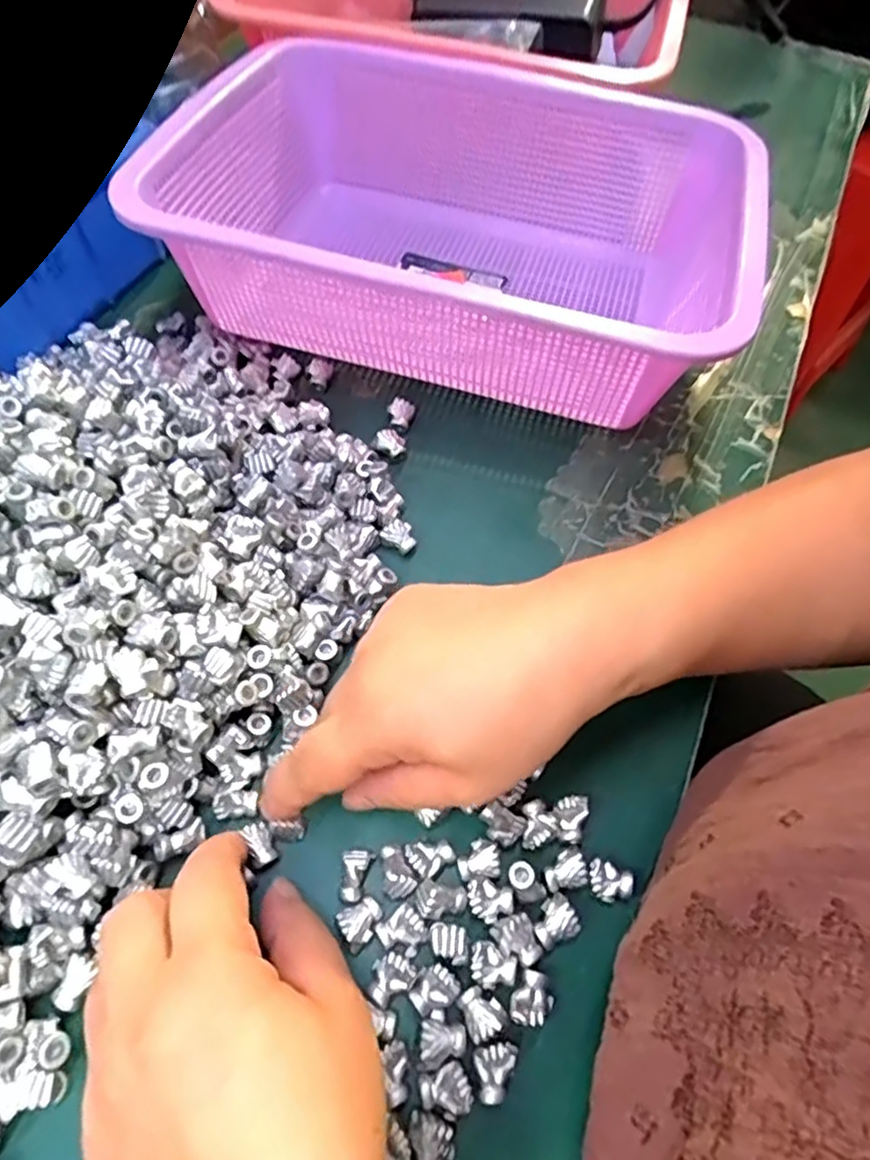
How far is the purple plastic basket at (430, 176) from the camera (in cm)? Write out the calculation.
Edge pixels: (116, 172), (761, 314)
True size ≈ 37.2 cm
Apparent size = √((761 − 116)² + (314 − 172)²) = 660 px
Focal length ≈ 670 px
Depth = focal length × true size / apparent size = 670 × 37.2 / 660 = 37.8 cm
